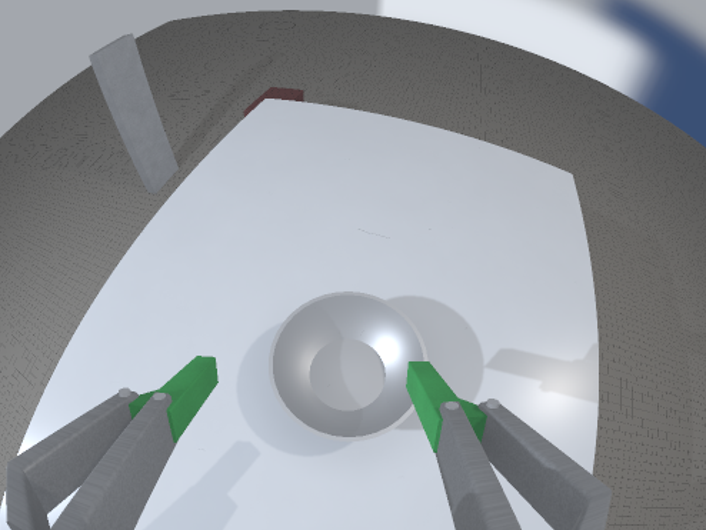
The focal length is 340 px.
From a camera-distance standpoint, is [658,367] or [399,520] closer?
[399,520]

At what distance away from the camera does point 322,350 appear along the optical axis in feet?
0.848

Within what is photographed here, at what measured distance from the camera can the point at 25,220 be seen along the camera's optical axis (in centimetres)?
135.8

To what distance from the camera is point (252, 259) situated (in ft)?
1.026

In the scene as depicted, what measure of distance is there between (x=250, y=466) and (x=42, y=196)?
2339mm

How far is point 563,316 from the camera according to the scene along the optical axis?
0.951ft

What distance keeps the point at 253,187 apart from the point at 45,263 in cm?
160.1

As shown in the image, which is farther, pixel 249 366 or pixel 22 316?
pixel 22 316

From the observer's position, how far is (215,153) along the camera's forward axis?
0.414m

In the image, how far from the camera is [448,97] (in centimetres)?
208.7

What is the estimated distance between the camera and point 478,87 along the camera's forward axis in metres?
2.262

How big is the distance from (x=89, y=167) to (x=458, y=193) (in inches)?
86.35

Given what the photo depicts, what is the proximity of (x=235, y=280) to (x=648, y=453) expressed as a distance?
58.36 inches

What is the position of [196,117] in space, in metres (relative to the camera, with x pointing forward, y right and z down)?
(1.857, -0.969, -0.946)

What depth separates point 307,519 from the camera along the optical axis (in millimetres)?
186

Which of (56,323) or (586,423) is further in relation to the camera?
(56,323)

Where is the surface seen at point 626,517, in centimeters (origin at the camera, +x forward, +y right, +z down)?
(66.3, 96.8, 83.6)

